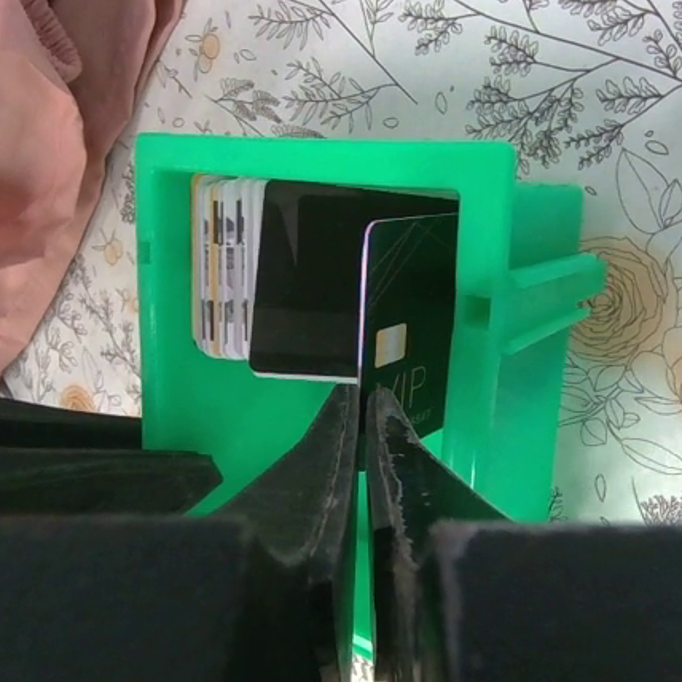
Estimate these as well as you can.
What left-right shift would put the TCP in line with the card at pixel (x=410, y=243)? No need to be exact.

It's 1 centimeter to the right.

